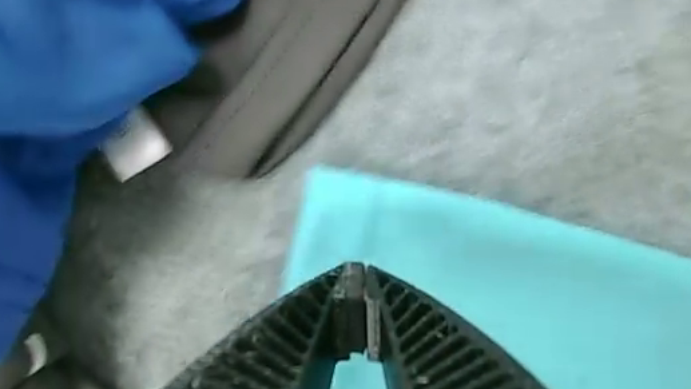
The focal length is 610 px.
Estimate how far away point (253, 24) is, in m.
0.153
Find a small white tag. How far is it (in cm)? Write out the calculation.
Pixel: (139, 145)
Edge pixels: (108, 162), (158, 127)
Span in pixels = sqrt((158 - 108)^2 + (162 - 127)^2) = 61 px
Physical span ≈ 1.5 cm
Depth = focal length * physical span / span in pixels = 610 * 1.5 / 61 = 15.0 cm
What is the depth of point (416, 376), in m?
0.092
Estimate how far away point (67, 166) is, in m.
0.138
